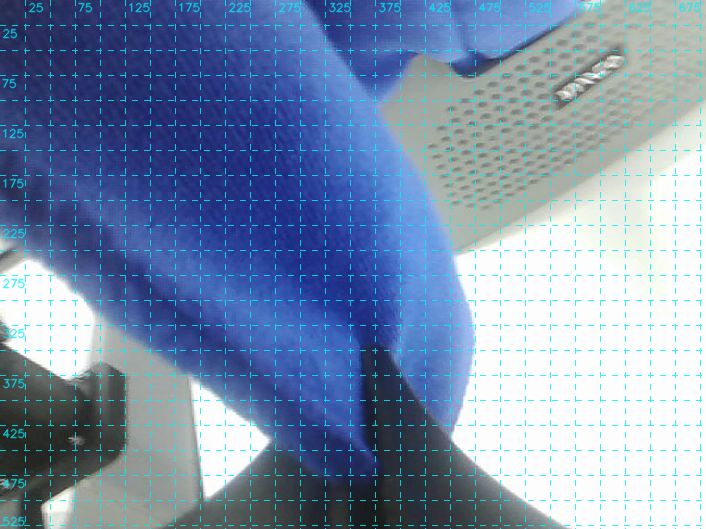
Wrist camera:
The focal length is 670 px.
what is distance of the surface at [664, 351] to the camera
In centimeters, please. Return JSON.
{"value_cm": 37.2}

